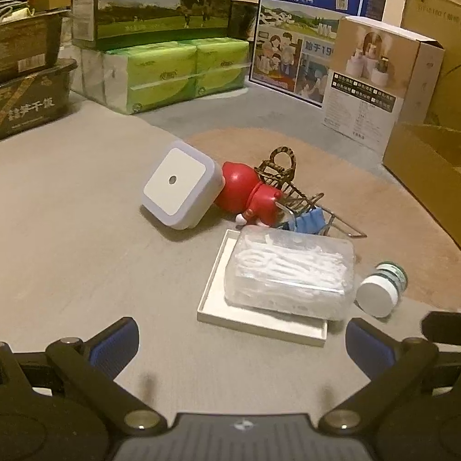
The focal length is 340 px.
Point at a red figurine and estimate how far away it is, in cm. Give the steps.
Pixel: (245, 194)
Endpoints: (244, 219), (254, 170)
Apparent size = √((254 − 244)² + (219 − 170)²) = 50 px
True size ≈ 4.5 cm
Depth = focal length × true size / apparent size = 340 × 4.5 / 50 = 30.6 cm
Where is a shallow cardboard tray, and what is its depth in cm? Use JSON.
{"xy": [286, 327], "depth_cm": 22.1}
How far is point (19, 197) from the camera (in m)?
0.294
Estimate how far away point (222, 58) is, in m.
0.530
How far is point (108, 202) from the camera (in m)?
0.303
